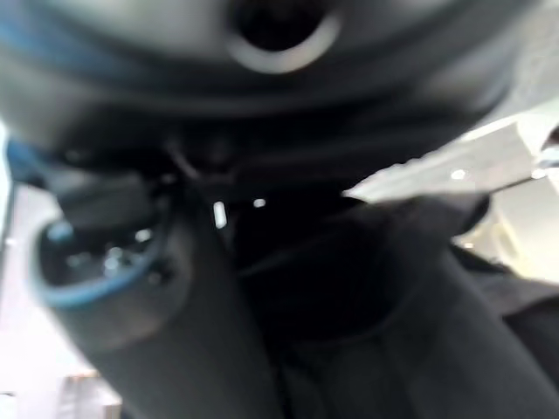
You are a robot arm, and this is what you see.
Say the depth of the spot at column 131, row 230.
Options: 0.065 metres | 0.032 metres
0.065 metres
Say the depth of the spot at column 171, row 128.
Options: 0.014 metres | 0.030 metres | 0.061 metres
0.061 metres
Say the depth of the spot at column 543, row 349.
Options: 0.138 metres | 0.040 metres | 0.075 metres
0.138 metres
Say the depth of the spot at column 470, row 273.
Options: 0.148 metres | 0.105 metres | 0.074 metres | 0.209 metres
0.148 metres
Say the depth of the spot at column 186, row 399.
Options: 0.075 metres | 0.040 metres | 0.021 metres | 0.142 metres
0.075 metres
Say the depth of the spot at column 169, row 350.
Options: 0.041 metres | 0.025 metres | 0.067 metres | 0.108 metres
0.067 metres
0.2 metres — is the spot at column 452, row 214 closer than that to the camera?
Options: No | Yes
Yes
